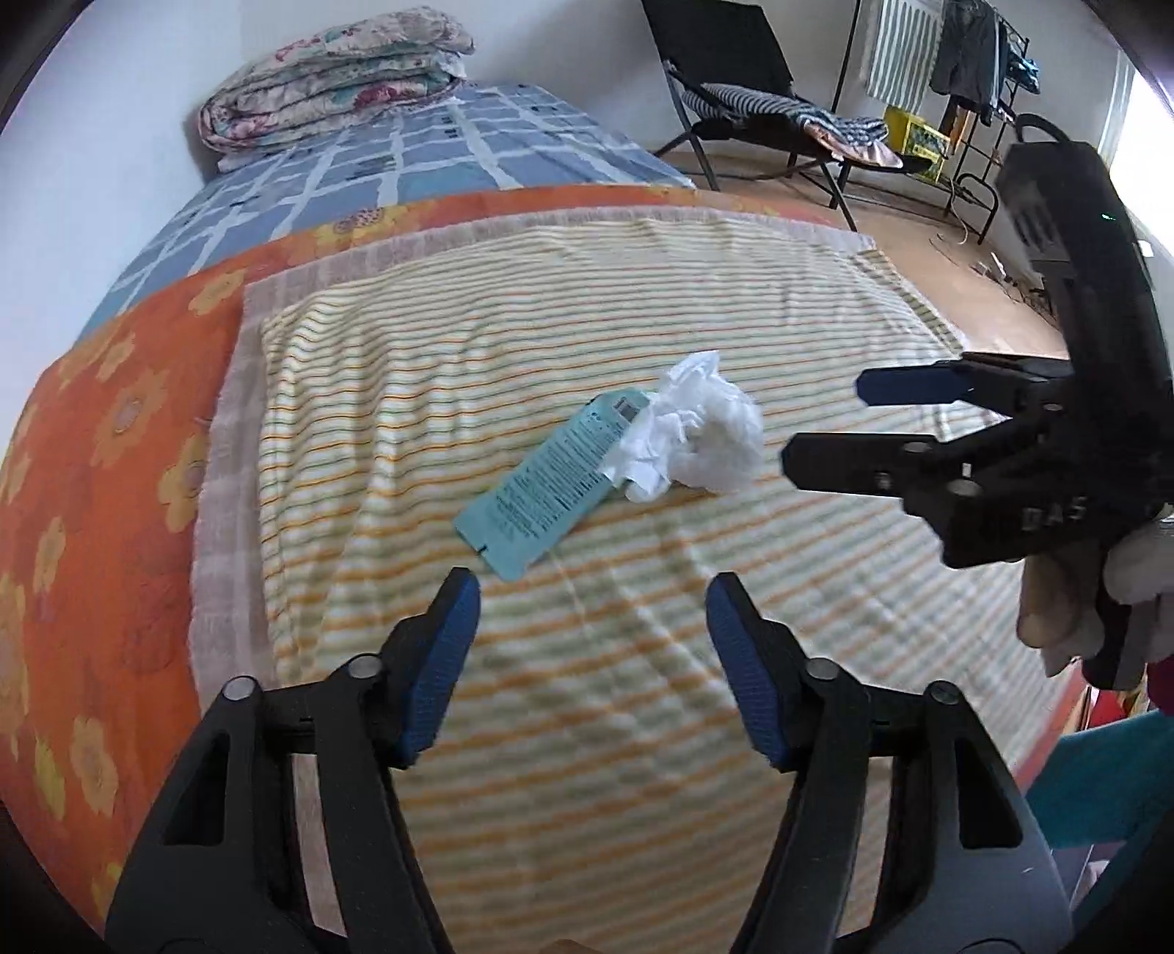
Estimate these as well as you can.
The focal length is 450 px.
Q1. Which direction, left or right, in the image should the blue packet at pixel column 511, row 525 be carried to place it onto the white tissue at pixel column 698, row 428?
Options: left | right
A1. right

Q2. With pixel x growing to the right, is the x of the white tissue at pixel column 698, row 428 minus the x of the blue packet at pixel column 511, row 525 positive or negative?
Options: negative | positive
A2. positive

